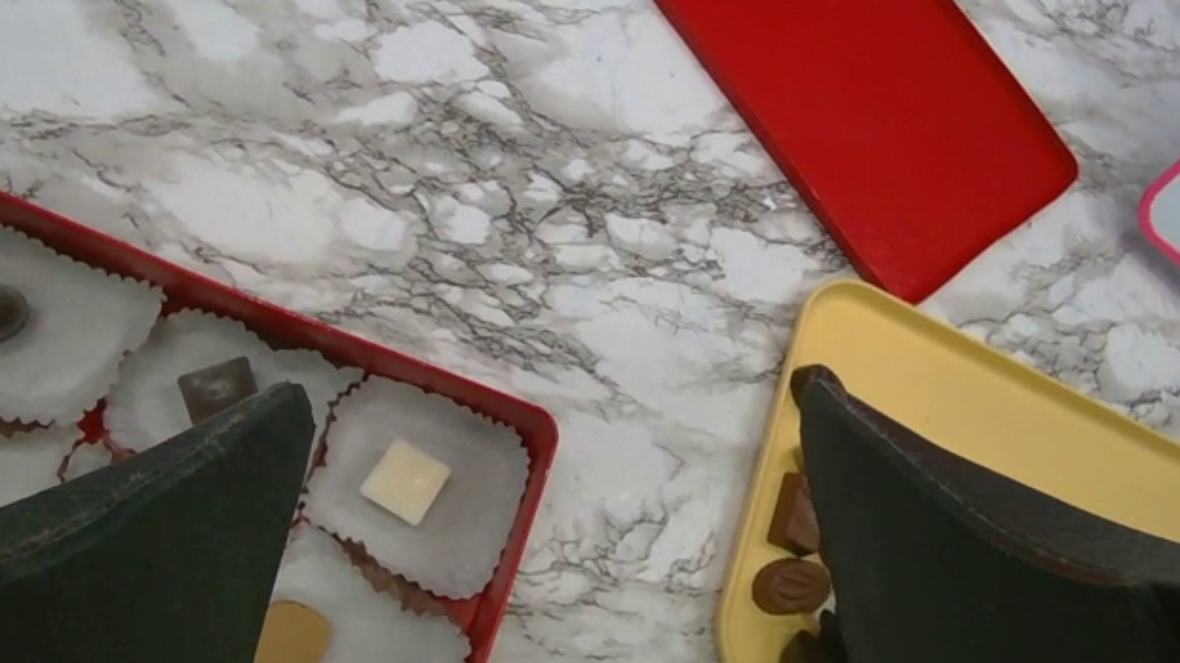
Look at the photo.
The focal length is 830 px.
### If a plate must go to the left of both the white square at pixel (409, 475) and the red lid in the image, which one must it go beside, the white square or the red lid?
the white square

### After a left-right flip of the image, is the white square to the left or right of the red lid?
right

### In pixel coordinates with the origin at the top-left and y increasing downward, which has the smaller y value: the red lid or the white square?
the red lid

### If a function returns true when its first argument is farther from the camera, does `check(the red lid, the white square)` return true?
yes

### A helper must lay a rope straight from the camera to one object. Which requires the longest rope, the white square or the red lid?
the red lid

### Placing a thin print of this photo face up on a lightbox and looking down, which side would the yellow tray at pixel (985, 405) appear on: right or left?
right

